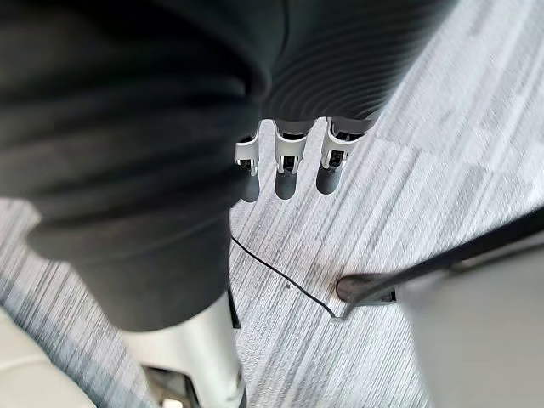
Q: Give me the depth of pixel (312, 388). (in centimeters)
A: 52.7 centimeters.
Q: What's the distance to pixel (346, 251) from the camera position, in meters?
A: 0.556 meters.
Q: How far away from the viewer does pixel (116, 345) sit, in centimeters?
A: 66.5 centimeters.
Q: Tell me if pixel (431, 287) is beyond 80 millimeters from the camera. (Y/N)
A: Y.
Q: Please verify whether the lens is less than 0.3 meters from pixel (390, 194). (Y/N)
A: N.
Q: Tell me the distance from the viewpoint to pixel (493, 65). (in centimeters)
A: 53.0 centimeters.
